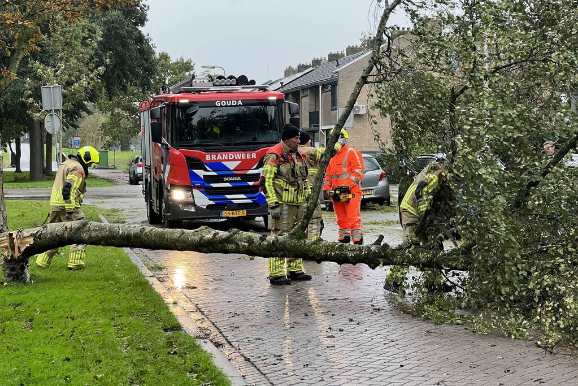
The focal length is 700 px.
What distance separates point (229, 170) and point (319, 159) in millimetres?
3940

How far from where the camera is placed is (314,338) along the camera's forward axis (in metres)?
6.34

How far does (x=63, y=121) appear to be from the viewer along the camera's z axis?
33750mm

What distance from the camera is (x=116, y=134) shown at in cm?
5194

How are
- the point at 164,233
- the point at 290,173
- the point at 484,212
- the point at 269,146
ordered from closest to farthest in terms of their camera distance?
1. the point at 484,212
2. the point at 164,233
3. the point at 290,173
4. the point at 269,146

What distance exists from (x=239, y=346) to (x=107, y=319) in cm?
136

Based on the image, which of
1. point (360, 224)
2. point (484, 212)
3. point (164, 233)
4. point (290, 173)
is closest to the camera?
point (484, 212)

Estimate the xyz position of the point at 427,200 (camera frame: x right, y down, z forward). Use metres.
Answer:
(1.34, 0.08, 6.70)

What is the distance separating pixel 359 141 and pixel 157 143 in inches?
1161

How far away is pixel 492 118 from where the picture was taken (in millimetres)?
5543

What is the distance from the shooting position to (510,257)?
222 inches

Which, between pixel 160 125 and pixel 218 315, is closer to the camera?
pixel 218 315

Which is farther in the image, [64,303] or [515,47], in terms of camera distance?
[64,303]

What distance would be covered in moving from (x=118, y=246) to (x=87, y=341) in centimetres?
183

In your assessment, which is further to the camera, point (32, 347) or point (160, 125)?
point (160, 125)

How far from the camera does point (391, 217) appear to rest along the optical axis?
1658 cm

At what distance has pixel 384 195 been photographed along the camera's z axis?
1862 cm

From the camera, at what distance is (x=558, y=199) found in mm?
6055

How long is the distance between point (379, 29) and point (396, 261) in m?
2.11

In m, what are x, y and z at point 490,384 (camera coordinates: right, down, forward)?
(1.44, 1.36, 4.98)

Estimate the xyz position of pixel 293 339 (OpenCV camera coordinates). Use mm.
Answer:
(41, 1326, 6320)

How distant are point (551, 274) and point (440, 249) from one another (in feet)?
3.51

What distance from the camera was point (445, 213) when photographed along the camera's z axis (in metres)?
6.77
